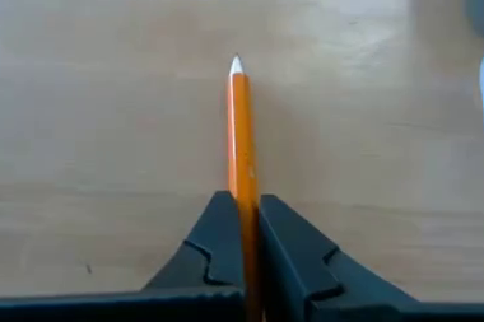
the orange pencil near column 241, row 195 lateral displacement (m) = 0.005 left
